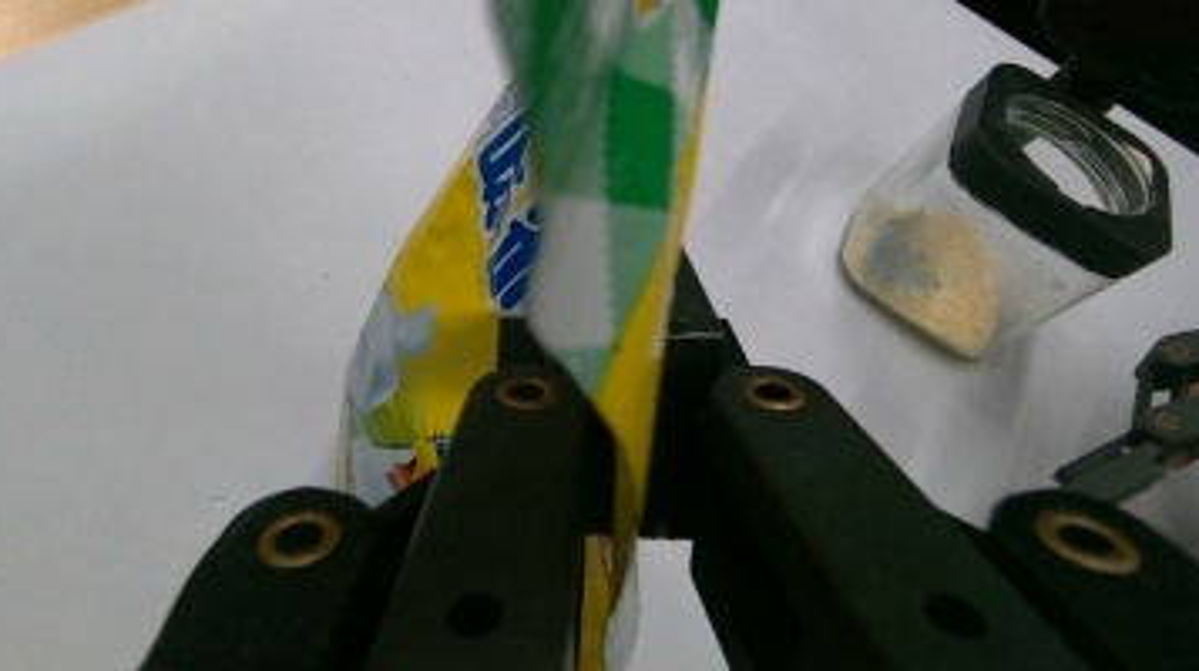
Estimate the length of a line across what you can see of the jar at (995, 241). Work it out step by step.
True span ≈ 10.5 cm
Opposite edges: (908, 326), (1116, 125)
Span in pixels = √((1116 - 908)² + (326 - 125)²) = 289 px
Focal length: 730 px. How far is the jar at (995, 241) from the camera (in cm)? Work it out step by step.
Distance from the camera = focal length × true span / span in pixels = 730 × 10.5 / 289 = 26.5 cm
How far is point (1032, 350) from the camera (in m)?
0.31
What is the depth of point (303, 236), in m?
0.24
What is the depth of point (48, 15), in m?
0.29
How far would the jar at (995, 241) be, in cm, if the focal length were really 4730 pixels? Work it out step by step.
Distance from the camera = focal length × true span / span in pixels = 4730 × 10.5 / 289 = 171.9 cm
